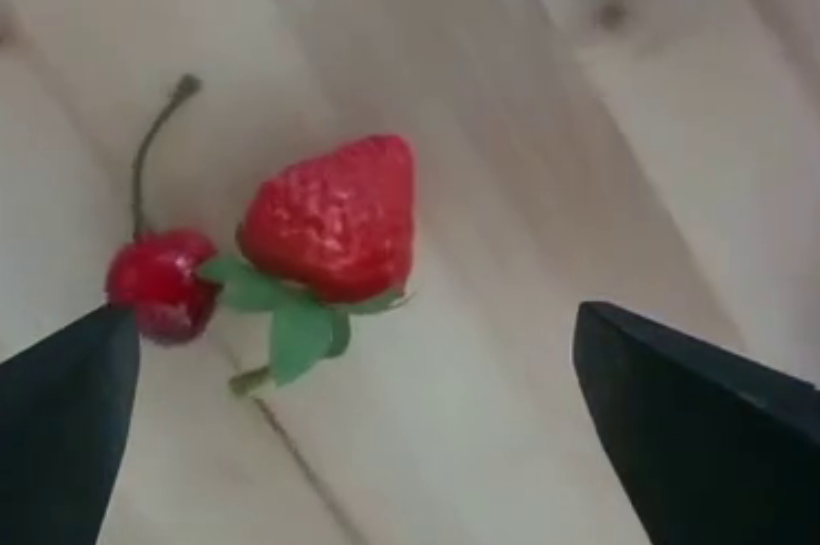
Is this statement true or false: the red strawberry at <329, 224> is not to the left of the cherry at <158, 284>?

True.

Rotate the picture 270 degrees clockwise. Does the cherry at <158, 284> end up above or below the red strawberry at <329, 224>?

Below.

